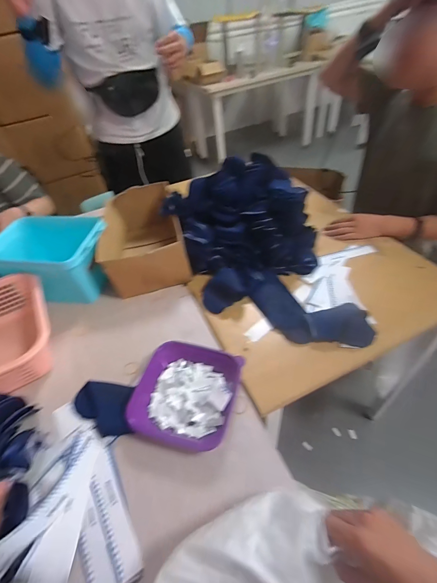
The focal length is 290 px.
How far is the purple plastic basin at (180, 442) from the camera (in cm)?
54.2
